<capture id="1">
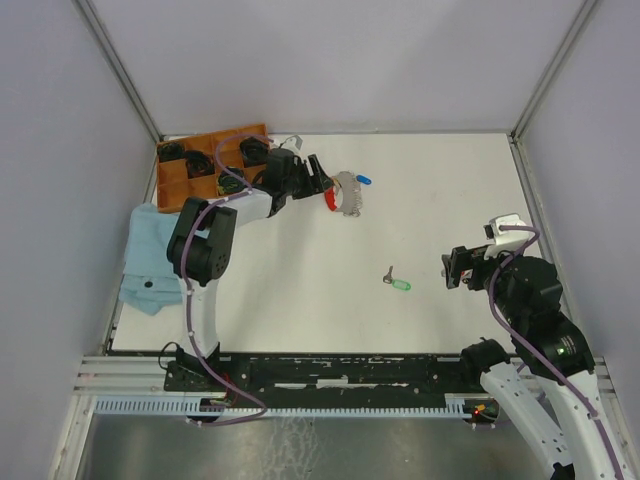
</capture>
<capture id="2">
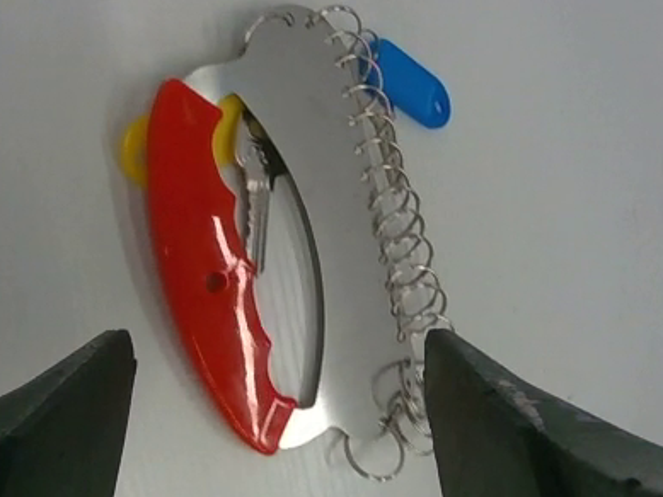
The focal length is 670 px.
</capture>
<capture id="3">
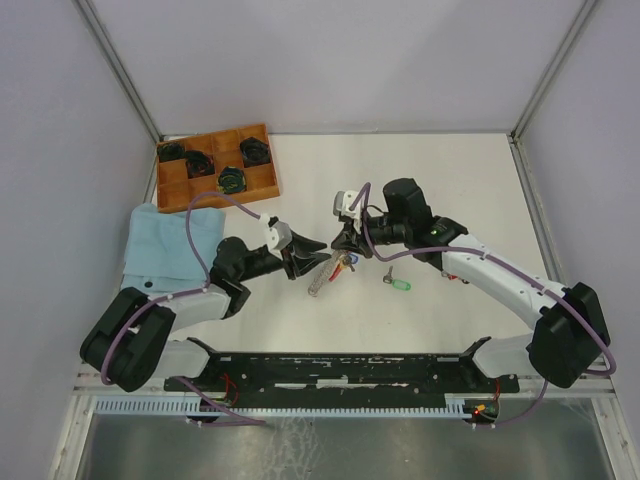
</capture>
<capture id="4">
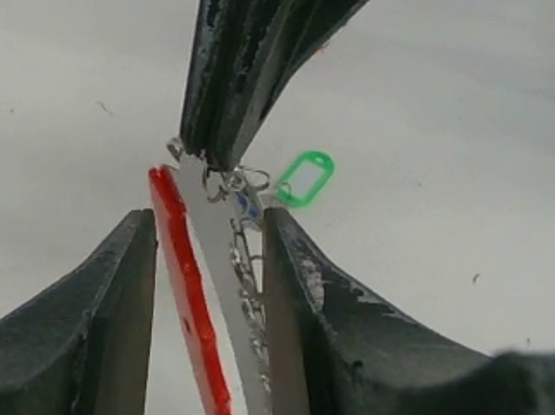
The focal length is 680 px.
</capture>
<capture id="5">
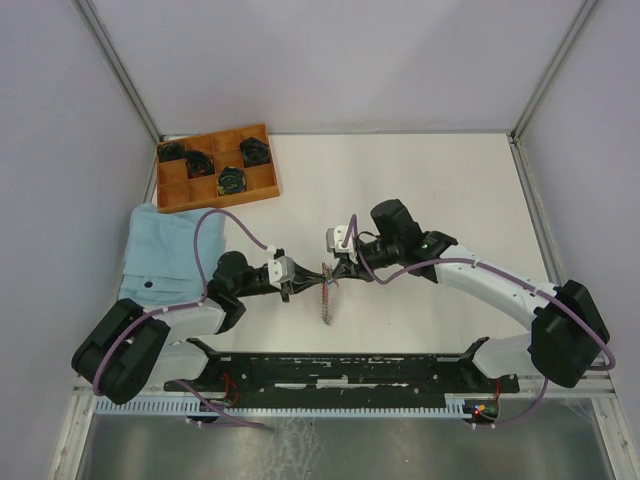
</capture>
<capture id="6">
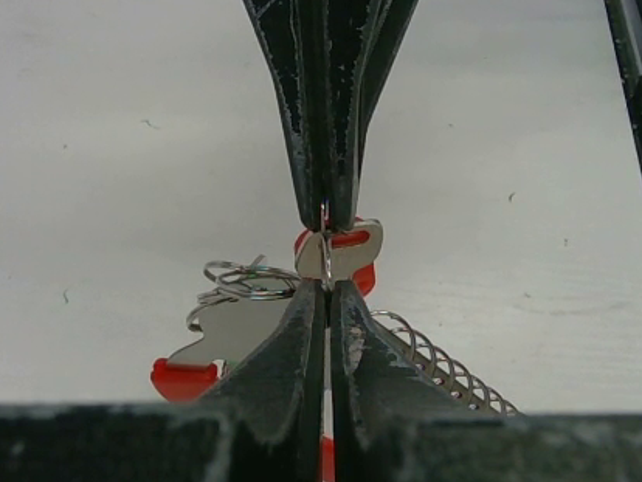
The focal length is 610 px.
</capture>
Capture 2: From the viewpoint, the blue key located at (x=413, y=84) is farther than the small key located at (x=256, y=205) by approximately 4.3 centimetres.
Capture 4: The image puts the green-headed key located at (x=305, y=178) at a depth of 40.1 centimetres.
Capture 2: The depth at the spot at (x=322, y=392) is 22.5 centimetres.
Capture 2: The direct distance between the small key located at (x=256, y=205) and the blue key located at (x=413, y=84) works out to 8.5 centimetres.
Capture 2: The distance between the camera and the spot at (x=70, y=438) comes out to 10.0 centimetres.
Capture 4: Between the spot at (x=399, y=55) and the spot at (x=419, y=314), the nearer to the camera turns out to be the spot at (x=419, y=314).
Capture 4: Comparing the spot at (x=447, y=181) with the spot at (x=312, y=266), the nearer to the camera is the spot at (x=312, y=266).
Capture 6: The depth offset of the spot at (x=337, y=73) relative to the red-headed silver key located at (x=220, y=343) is -3.8 centimetres.
